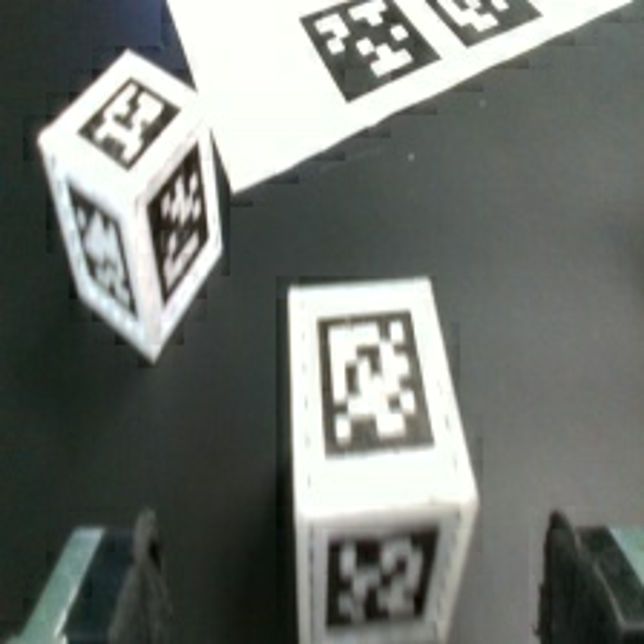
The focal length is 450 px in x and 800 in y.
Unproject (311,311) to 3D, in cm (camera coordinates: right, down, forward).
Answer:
(-0.3, -0.1, 9.1)

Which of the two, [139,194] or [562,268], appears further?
[562,268]

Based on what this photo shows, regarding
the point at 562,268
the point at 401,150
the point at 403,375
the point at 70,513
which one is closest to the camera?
the point at 403,375

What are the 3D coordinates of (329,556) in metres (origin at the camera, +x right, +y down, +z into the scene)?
(0.000, 0.023, 0.077)

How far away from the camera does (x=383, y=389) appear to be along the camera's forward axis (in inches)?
3.27

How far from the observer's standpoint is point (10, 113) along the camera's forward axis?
6.93 inches

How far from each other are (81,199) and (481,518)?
10.7cm

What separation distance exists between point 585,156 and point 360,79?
8.7 cm

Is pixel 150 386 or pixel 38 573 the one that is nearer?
pixel 38 573

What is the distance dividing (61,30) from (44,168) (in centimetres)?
6.5

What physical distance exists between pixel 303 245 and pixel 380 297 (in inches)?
2.22

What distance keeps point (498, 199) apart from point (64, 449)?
0.451 feet

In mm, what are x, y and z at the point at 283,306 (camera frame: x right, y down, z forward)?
(-13, -2, 134)

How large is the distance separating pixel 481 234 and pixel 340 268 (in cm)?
4.8

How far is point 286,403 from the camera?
11.9cm

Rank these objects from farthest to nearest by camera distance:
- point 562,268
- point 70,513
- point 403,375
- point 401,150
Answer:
point 401,150 > point 562,268 > point 70,513 > point 403,375

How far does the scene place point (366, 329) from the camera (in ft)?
0.293

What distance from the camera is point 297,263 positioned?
0.142 metres

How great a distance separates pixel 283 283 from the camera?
0.138 meters

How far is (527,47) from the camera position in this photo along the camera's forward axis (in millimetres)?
203

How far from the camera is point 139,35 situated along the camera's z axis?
20.2 cm

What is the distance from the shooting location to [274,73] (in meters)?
0.190

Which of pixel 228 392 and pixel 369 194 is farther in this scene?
pixel 369 194
